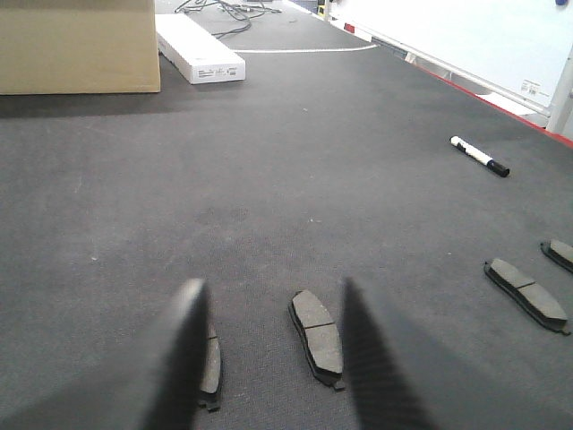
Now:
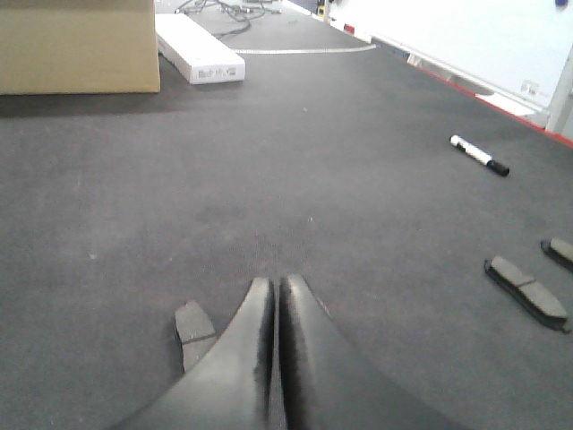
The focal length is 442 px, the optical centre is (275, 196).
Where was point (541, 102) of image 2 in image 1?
[541, 102]
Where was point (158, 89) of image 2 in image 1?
[158, 89]
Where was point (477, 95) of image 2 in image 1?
[477, 95]
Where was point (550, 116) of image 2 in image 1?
[550, 115]
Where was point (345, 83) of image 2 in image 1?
[345, 83]
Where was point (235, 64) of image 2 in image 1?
[236, 64]
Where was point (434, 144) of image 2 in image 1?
[434, 145]
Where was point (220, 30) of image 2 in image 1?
[220, 29]
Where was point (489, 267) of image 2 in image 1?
[489, 269]
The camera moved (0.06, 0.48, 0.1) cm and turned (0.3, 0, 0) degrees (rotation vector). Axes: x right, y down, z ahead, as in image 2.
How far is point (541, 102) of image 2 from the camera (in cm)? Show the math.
Match in image 1: (541, 102)
Lens distortion: small
Corrected for the turn = (541, 102) rotated by (-0.3, 0, 0) degrees = (541, 104)
Shift in y = 104 − 102 = 2 px, too small to triangulate
Depth by eye ≈ 97.6 cm
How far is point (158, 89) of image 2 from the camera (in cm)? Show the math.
Match in image 1: (158, 89)
Lens distortion: small
Corrected for the turn = (158, 89) rotated by (-0.3, 0, 0) degrees = (158, 91)
Shift in y = 91 − 89 = 2 px, too small to triangulate
Depth by eye ≈ 97.2 cm
